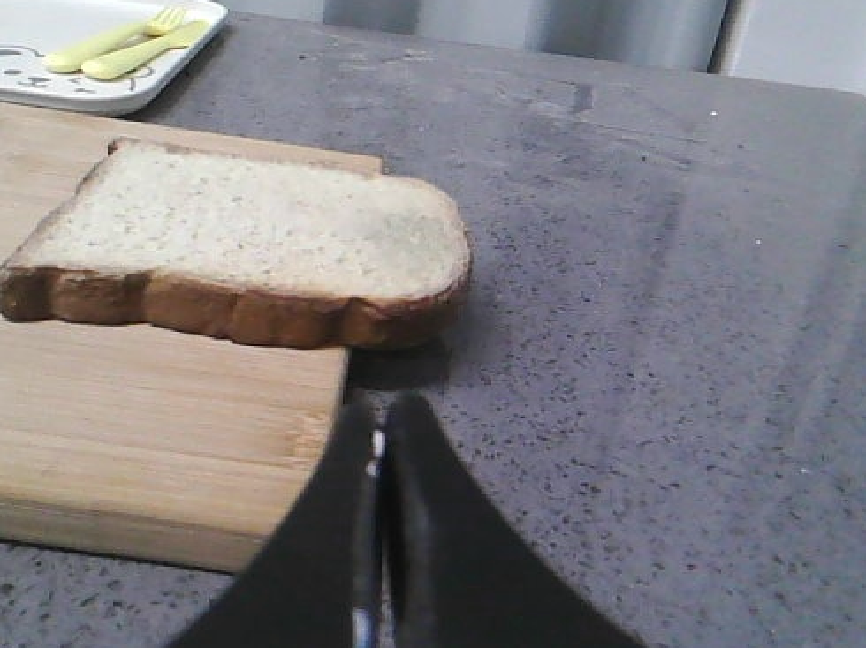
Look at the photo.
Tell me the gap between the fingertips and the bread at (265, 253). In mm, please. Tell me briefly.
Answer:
roughly 165 millimeters
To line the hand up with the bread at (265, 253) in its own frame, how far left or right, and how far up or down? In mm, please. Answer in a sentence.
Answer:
Move the gripper 39 millimeters left and 33 millimeters down.
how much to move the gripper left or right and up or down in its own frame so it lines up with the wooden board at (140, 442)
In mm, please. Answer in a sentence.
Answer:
Go 61 millimeters left and 53 millimeters down.
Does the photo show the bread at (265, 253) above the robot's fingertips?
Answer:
Yes.
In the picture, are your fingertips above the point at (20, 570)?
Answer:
Yes.
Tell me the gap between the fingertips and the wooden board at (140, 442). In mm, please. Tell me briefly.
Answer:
roughly 116 millimeters
